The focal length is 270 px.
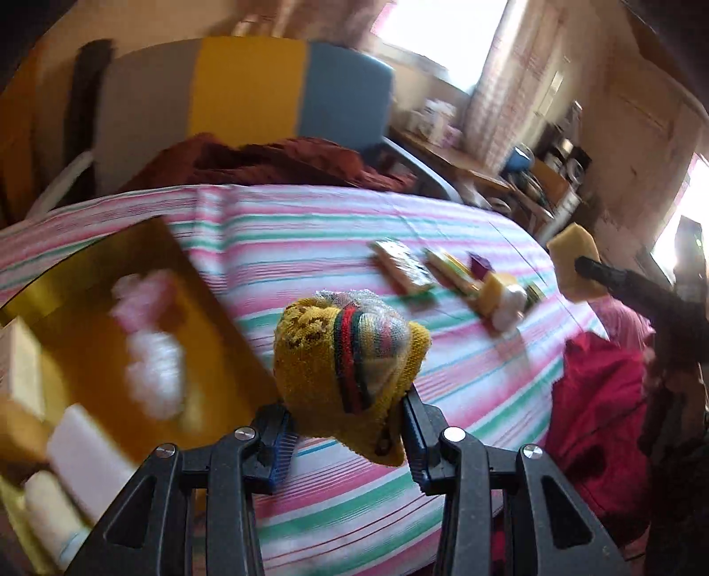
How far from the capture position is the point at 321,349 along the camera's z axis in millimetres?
81

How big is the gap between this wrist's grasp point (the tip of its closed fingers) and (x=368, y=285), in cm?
20.9

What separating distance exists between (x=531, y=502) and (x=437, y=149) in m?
1.33

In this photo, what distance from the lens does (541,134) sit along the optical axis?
1467 mm

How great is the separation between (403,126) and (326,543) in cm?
160.0

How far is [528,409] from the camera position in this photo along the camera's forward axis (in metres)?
0.26

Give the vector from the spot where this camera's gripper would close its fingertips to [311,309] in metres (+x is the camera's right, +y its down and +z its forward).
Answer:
(-0.012, -0.035, -0.039)

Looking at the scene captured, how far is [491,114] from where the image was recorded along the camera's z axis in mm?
1080

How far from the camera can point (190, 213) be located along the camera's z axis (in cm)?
32.6

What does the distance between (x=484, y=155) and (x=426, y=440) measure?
5.589ft

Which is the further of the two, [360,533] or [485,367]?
[485,367]

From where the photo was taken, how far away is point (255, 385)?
8.13 inches

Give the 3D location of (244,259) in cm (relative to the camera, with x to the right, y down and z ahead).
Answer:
(-12.1, -5.8, 29.7)

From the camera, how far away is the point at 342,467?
0.18 metres

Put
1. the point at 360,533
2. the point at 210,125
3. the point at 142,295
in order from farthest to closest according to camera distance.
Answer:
the point at 210,125, the point at 142,295, the point at 360,533

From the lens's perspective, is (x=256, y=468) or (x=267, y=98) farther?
(x=267, y=98)

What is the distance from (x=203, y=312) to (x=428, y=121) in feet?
4.52

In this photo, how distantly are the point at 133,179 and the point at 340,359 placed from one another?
0.62 m

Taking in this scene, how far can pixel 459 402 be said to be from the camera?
0.811 ft

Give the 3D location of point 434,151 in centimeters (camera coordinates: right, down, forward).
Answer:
(37.2, -68.3, 99.4)

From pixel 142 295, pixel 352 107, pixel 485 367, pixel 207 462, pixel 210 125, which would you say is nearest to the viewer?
pixel 207 462

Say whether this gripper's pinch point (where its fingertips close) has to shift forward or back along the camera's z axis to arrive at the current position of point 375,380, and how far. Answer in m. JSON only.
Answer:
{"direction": "back", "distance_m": 0.049}

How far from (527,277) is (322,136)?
81.1 centimetres

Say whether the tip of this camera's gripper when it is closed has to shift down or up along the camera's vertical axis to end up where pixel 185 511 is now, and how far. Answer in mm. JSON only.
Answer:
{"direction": "down", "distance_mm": 21}

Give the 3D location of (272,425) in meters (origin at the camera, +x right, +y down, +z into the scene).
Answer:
(-0.025, 0.038, 0.081)

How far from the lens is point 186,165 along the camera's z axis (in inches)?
16.97

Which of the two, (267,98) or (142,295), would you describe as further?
(267,98)
